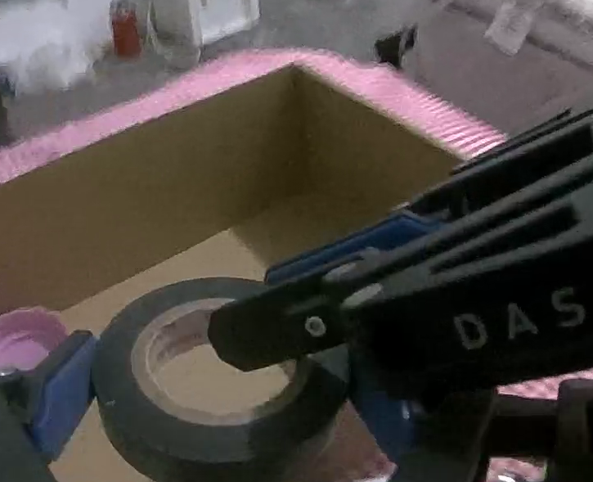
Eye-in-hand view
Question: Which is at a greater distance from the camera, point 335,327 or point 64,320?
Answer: point 64,320

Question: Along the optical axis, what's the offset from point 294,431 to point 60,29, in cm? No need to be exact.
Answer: ~159 cm

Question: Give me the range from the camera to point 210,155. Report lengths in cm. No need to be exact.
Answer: ~40 cm

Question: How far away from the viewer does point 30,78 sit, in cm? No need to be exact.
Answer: ~165 cm

